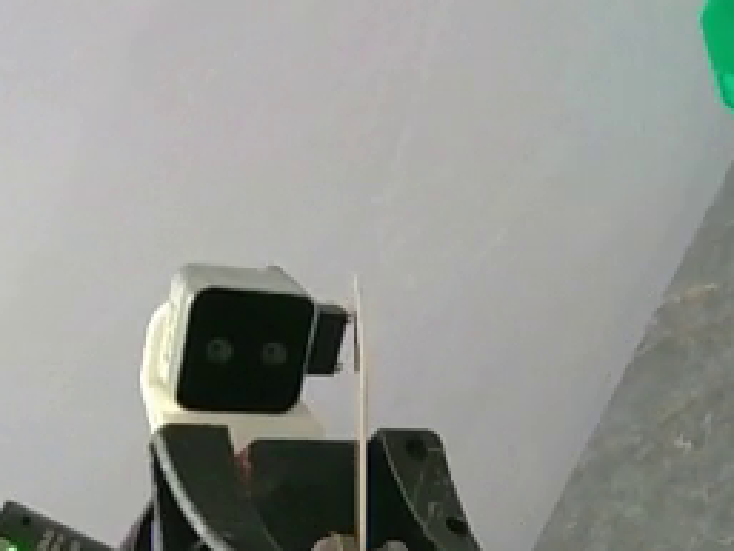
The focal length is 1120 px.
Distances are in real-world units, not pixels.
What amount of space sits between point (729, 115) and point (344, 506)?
2.058 feet

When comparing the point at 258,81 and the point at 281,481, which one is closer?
the point at 281,481

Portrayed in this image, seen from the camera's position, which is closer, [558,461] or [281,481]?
[281,481]

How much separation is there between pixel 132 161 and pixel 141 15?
0.319ft

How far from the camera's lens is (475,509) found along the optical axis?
838mm

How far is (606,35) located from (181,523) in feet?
2.09

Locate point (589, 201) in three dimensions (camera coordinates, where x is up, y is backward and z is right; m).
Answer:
(0.053, -0.846, 0.166)

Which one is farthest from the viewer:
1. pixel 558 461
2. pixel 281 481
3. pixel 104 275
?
pixel 558 461

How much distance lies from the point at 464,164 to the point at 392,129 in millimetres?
58

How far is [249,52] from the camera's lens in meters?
0.81

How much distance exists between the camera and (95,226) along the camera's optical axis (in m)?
0.79

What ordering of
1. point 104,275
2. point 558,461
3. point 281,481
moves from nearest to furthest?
point 281,481 < point 104,275 < point 558,461

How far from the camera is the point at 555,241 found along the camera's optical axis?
2.764ft

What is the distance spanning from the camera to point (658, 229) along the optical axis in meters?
0.85

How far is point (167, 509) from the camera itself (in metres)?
0.30

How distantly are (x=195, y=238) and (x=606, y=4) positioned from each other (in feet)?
1.12

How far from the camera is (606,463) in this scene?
724 mm

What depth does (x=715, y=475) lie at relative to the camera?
590 millimetres

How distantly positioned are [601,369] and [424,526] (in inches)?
22.33

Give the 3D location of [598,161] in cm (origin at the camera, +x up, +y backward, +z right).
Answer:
(8.2, -84.6, 17.1)

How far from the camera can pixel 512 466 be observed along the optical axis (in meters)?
0.84

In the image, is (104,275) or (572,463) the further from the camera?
(572,463)

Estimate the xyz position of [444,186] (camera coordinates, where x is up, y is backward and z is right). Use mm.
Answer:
(62, -829, 56)
